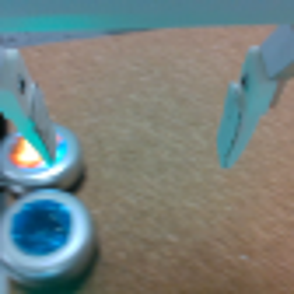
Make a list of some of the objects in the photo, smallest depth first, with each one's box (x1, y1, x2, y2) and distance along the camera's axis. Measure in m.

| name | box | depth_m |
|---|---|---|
| round silver container | [0, 189, 98, 287] | 0.253 |
| round silver container | [4, 126, 84, 192] | 0.298 |

